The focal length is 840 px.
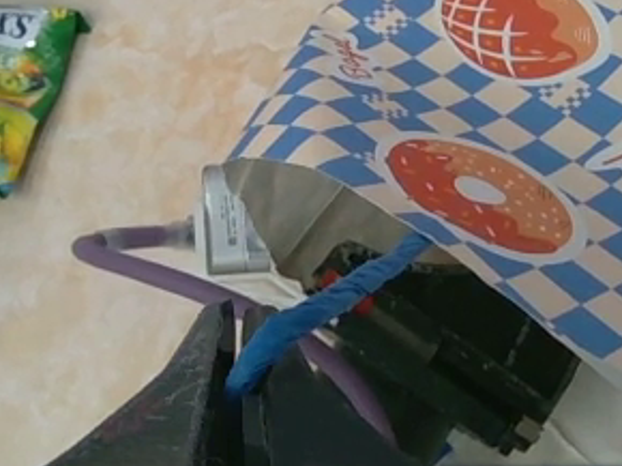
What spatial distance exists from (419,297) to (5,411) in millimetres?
336

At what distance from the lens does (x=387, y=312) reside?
1.000 ft

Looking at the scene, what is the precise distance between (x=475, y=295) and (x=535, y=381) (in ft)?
0.121

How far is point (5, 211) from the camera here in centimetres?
58.3

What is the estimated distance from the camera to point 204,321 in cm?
13.0

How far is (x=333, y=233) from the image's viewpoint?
1.024ft

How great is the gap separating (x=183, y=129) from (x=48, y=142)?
0.116 metres

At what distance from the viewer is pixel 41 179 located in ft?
1.893

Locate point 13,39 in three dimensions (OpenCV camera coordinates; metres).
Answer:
(-0.214, -0.139, 0.589)

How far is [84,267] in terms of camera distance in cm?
53.9

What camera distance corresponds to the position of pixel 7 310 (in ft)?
1.830

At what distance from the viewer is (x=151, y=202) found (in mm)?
529

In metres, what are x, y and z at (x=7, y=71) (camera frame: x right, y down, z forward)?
(-0.218, -0.115, 0.587)

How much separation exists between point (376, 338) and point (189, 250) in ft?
0.259

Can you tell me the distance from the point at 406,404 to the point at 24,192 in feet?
1.213

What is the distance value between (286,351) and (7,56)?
0.539 metres

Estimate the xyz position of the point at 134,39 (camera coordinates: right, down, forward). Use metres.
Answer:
(-0.123, -0.134, 0.574)

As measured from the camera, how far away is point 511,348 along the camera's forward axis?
30.8cm
